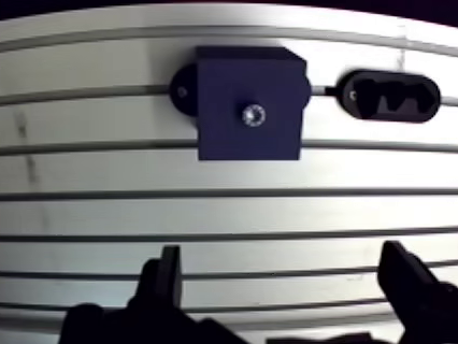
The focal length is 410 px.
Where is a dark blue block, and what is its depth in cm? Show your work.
Position in the image: (251, 77)
Opposite edges: (198, 103), (305, 103)
Size in the image = 305 - 198 = 107 px
Physical size ≈ 7.5 cm
Distance = focal length * physical size / size in the image = 410 * 7.5 / 107 = 28.7 cm
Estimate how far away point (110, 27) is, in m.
0.309
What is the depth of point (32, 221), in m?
0.399
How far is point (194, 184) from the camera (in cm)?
38.3
